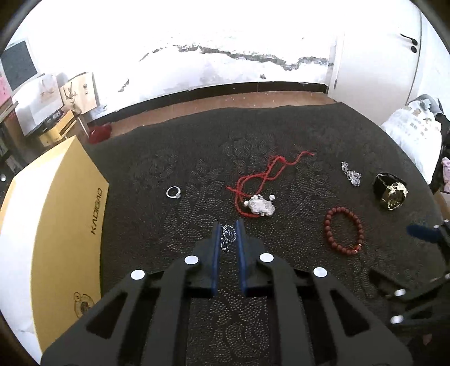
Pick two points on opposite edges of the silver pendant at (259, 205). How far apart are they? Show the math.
Real size ≈ 3.7 cm
Edge pixels: (243, 205), (274, 205)
Size in pixels = 274 - 243 = 31 px
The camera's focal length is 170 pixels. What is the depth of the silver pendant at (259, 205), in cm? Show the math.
Depth = focal length * real size / size in pixels = 170 * 3.7 / 31 = 20.3 cm
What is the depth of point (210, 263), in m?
0.079
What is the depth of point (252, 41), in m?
1.057
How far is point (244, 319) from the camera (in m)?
0.128
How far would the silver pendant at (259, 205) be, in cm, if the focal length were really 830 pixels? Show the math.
Depth = focal length * real size / size in pixels = 830 * 3.7 / 31 = 99.1 cm
